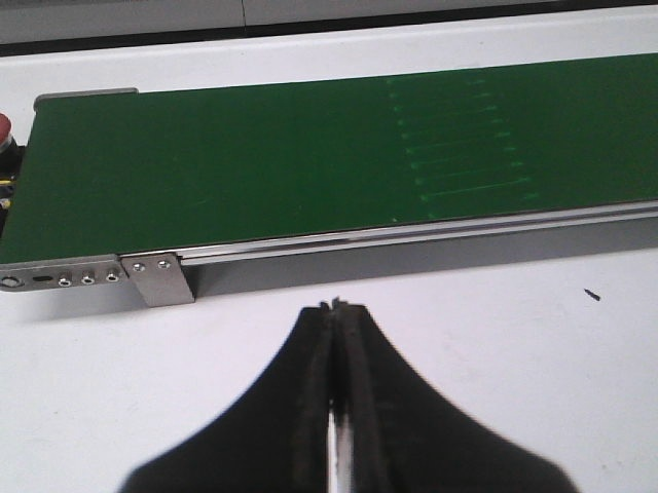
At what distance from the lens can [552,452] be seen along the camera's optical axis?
0.320 meters

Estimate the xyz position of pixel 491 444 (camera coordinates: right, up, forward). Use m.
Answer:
(0.021, -0.028, 0.065)

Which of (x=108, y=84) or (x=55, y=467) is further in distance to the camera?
(x=108, y=84)

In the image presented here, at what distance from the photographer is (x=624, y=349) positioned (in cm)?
35.9

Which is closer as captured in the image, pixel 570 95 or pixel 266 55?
pixel 570 95

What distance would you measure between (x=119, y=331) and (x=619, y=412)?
1.129 ft

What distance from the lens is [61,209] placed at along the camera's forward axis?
0.335 m

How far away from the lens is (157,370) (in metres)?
0.345

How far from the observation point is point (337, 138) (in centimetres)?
37.6

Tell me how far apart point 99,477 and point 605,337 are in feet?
1.145

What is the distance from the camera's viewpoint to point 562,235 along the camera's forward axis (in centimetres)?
41.4

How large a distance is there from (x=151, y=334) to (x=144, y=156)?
127 millimetres

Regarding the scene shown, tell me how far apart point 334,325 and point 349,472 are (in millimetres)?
34

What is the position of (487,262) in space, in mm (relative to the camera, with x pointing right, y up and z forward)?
(125, -31, 399)

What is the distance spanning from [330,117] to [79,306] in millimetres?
232

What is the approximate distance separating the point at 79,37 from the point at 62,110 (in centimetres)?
19.0

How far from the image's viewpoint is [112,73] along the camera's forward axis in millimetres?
511

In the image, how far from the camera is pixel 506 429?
1.074 ft

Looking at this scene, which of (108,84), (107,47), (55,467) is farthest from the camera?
(107,47)

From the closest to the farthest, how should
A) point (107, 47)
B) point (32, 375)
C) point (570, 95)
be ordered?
point (32, 375) < point (570, 95) < point (107, 47)

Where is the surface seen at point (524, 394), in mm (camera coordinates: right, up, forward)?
(131, -115, 340)

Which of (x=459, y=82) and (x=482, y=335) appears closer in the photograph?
(x=482, y=335)

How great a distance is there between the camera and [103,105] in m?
0.389
